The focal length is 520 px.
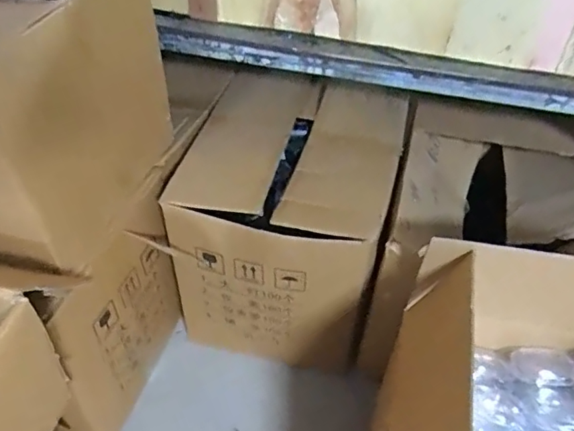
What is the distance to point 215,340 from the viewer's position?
127.1 centimetres

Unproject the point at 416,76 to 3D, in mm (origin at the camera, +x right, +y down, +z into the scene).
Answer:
(264, -283, 1049)

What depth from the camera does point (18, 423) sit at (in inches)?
26.56

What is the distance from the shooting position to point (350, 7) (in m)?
1.031

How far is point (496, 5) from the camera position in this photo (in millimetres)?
946

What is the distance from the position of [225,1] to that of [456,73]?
0.502m

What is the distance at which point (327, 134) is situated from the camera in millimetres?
1231

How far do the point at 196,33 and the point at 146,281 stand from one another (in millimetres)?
546

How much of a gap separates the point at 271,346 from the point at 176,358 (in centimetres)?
24.5

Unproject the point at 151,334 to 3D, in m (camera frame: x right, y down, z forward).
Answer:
(-0.316, 0.279, 1.206)

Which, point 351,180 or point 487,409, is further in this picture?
point 351,180

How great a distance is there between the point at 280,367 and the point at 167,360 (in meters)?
0.284

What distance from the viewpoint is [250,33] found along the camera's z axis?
1.093 m

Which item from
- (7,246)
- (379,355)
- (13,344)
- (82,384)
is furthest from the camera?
(379,355)

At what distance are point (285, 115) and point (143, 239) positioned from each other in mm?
446

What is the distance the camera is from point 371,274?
3.405 feet

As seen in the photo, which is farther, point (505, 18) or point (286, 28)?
point (286, 28)

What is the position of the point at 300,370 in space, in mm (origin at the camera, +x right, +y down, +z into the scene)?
(33, 368, 1221)

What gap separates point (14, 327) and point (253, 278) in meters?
0.522

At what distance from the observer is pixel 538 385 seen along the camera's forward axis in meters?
0.960

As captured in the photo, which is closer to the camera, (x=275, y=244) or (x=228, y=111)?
(x=275, y=244)

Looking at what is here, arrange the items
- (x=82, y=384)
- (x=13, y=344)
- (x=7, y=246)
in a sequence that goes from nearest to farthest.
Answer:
(x=13, y=344)
(x=7, y=246)
(x=82, y=384)

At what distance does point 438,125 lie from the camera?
47.87 inches
